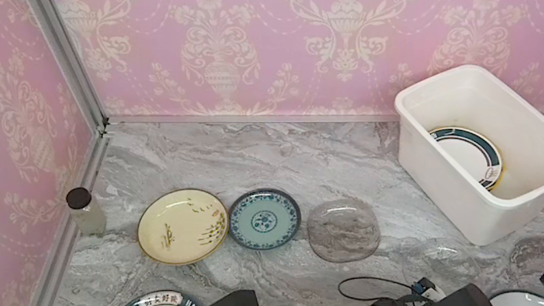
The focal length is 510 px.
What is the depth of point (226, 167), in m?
1.150
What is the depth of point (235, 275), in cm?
97.7
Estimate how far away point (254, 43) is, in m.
1.105
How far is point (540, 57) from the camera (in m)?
1.129
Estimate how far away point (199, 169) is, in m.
1.146
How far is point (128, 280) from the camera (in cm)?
97.3
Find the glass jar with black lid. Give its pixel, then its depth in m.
(90, 220), 0.983 m
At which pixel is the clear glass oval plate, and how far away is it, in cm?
(348, 230), 104.5 cm
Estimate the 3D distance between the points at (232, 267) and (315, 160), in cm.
31.7
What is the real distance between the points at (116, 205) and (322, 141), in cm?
47.4
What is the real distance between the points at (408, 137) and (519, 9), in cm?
34.9
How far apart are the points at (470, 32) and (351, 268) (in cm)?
55.9
